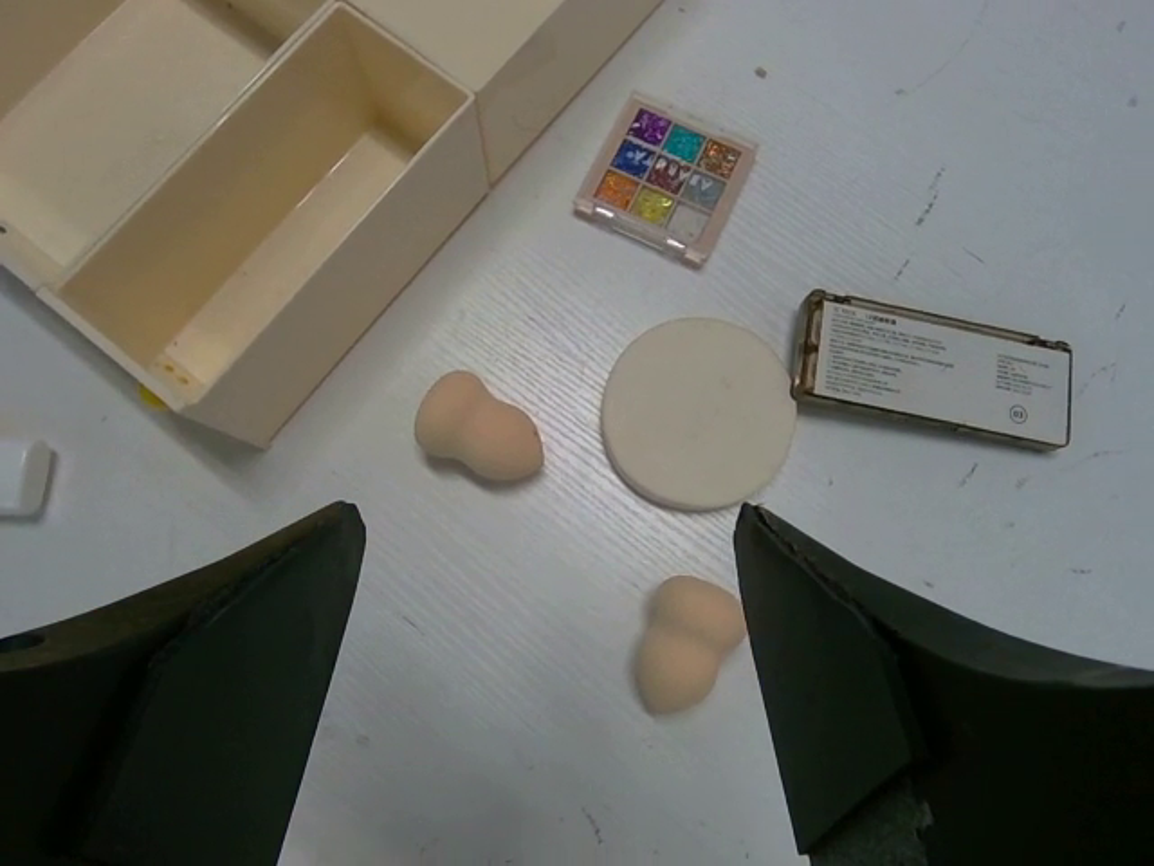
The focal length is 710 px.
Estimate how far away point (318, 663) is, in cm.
12.6
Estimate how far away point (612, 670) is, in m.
0.30
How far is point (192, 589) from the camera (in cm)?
9.6
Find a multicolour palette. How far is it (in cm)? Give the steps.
Pixel: (662, 184)
Endpoints: (602, 151), (730, 208)
Apparent size = √((730 − 602)² + (208 − 151)²) = 140 px
True size ≈ 7.0 cm
Depth = focal length × true size ÷ apparent size = 710 × 7.0 ÷ 140 = 35.5 cm
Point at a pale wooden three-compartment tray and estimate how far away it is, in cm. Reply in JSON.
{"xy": [235, 175], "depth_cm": 29.9}
